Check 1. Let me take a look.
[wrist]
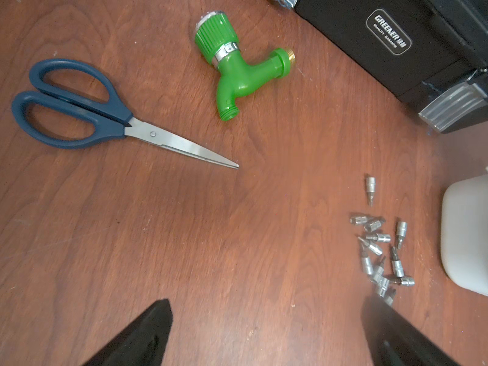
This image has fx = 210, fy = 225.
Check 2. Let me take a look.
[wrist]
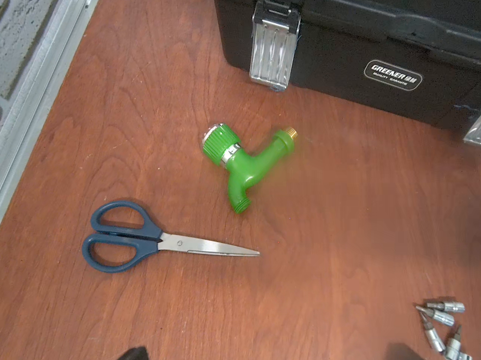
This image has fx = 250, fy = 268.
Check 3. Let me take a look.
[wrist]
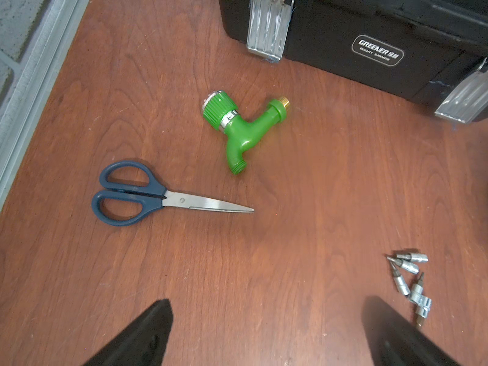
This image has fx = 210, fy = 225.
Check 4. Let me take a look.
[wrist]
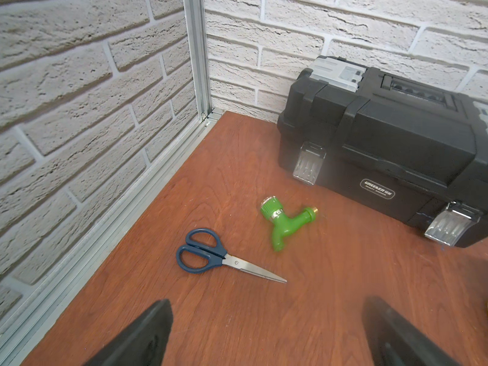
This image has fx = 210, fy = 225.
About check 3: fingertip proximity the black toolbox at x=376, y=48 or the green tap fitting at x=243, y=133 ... The green tap fitting.
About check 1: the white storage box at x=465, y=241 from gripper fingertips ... 29.9 cm.
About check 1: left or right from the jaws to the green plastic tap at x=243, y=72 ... Left.
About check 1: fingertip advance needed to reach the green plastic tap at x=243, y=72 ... 16.2 cm.
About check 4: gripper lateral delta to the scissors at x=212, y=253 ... Left: 8.6 cm.
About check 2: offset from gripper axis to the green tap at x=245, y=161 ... Left: 2.4 cm, then up: 1.2 cm.
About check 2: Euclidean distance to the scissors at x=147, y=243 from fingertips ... 19.1 cm.
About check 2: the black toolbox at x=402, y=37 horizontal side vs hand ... Right.
